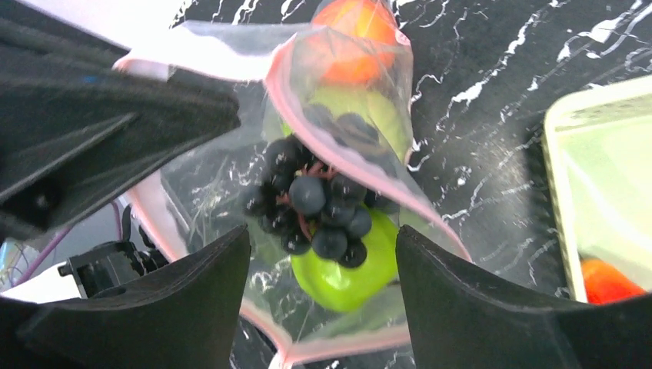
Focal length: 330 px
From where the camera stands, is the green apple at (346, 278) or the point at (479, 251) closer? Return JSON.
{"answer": "green apple at (346, 278)"}
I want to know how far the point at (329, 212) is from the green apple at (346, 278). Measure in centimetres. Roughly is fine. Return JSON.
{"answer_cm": 6}
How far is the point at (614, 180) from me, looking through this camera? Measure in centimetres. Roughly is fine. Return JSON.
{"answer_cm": 27}
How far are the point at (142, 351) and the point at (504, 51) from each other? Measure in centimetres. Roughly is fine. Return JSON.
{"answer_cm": 35}
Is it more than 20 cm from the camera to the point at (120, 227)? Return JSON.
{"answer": true}
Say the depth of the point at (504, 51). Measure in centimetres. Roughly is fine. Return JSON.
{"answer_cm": 31}
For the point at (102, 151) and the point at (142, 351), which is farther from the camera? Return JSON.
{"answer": "point at (102, 151)"}
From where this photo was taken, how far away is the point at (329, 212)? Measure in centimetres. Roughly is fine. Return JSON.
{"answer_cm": 16}
